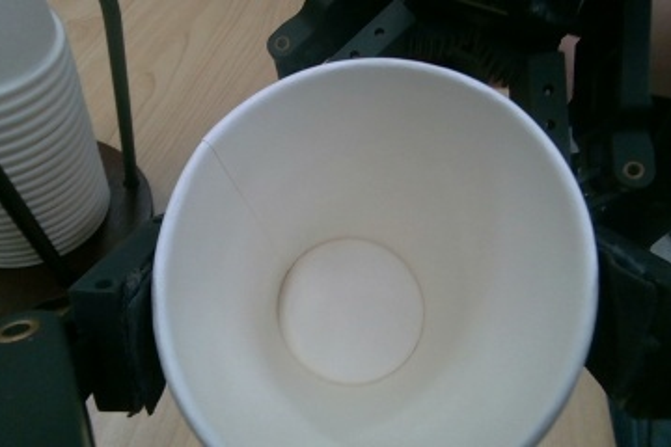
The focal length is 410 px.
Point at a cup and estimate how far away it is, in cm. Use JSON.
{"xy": [375, 259], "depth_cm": 11.8}
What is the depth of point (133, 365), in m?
0.067
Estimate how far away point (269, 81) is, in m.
0.329
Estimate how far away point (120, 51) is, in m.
0.165
